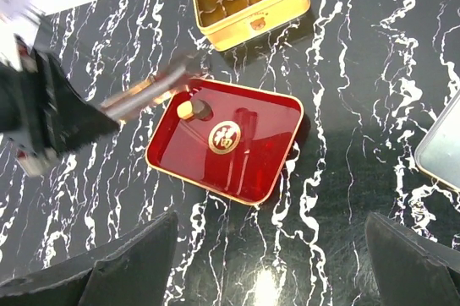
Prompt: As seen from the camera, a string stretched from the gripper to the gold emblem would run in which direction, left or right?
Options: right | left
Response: left

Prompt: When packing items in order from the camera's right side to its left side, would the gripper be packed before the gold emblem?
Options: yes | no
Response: yes

